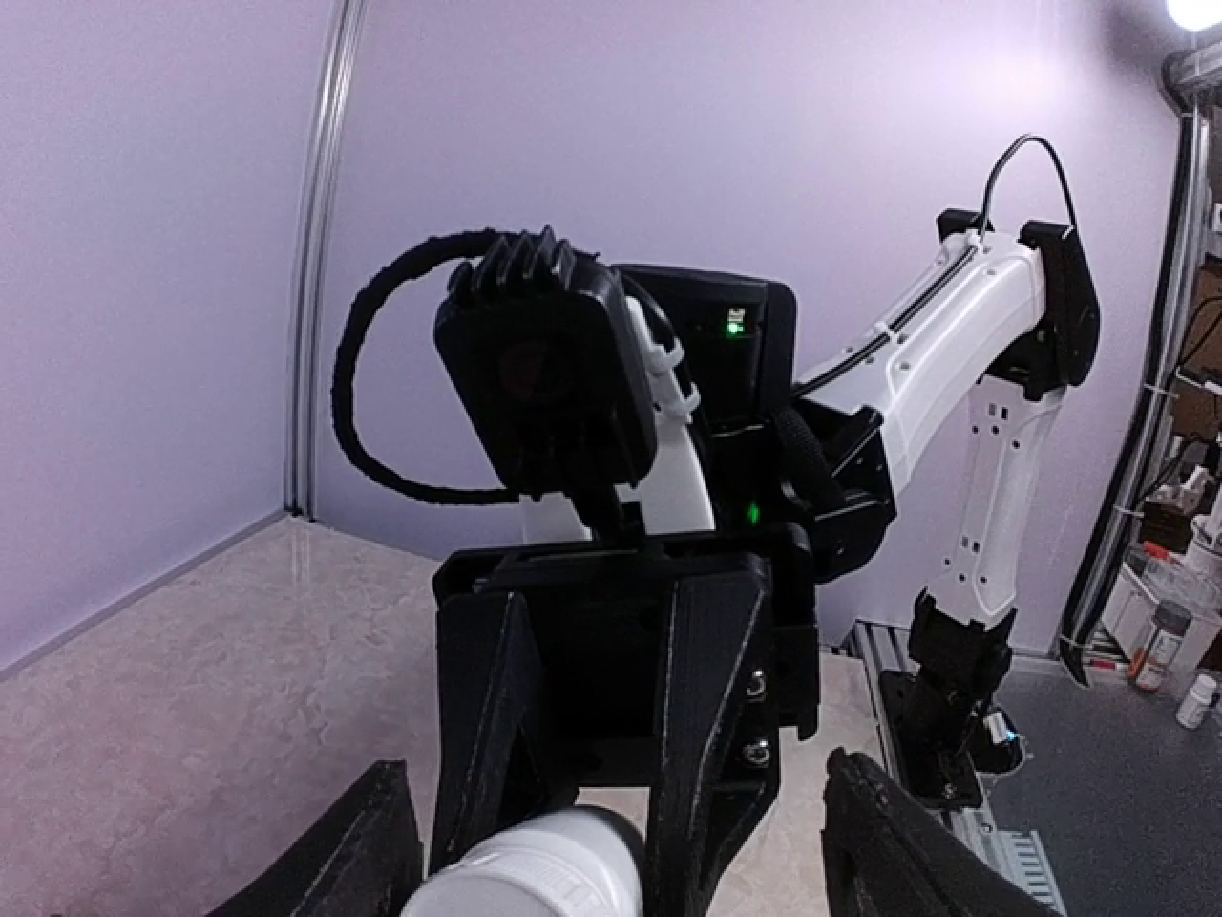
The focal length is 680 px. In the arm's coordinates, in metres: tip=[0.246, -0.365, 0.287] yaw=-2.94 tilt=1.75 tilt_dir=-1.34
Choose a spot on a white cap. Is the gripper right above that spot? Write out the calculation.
White cap: pixel (566, 864)
Where the gripper would land: (612, 833)
Gap right in the image ≈ -0.008 m
Gap up in the image ≈ -0.014 m
Image right, in the arm's axes = (cos(yaw), sin(yaw)) = (cos(-2.94), sin(-2.94)) = (-0.980, -0.200)
Image up, in the arm's axes = (-sin(yaw), cos(yaw)) = (0.200, -0.980)
Move = gap right × image right + gap up × image up = -0.008 × (-0.980, -0.200) + (-0.014) × (0.200, -0.980) = (0.005, 0.015) m
Target = tip + move = (0.246, -0.365) + (0.005, 0.015) = (0.251, -0.350) m
Length of the move = √(0.005² + 0.015²) = 0.016 m
Lined up (within 0.02 m)? 0.016 < 0.02, so yes
